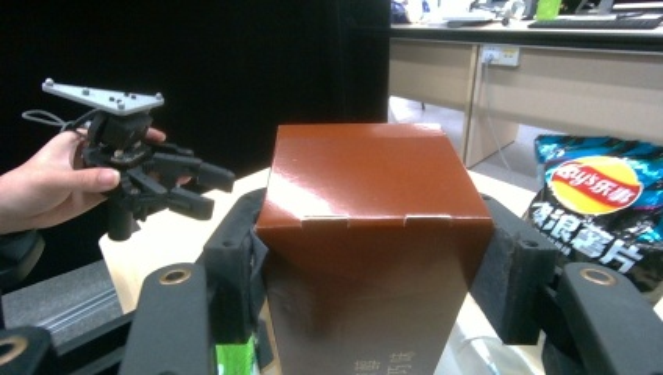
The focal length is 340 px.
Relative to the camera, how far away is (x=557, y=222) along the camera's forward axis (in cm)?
29.4

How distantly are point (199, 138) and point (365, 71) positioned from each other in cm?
77.6

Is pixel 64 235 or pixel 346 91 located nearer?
pixel 64 235

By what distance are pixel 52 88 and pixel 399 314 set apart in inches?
13.63

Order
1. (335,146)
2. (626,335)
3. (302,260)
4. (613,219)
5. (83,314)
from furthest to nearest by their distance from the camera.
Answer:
(83,314) > (613,219) > (335,146) > (302,260) > (626,335)

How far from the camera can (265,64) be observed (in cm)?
138.5

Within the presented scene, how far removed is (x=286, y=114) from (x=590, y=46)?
1086 millimetres

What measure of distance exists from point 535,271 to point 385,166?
0.042m

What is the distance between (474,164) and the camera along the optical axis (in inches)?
75.03

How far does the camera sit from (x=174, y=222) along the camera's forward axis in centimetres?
58.4

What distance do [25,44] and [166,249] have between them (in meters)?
0.898

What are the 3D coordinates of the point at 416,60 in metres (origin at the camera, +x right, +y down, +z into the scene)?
(0.471, -0.705, 1.872)

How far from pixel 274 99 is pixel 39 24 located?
30.39 inches

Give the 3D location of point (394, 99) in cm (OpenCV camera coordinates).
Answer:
(56.5, -78.8, 302.5)

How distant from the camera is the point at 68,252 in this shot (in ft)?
4.260

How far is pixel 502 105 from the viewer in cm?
162.1

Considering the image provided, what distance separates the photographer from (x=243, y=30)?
129.0 cm

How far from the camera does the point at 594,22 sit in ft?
4.364

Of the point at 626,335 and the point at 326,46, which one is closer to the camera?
the point at 626,335

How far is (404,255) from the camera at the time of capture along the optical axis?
81mm

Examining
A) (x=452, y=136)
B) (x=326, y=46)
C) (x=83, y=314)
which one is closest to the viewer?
(x=83, y=314)

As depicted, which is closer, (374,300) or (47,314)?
(374,300)

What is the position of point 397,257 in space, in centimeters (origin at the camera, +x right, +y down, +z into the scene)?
(1.6, 1.7, 8.1)
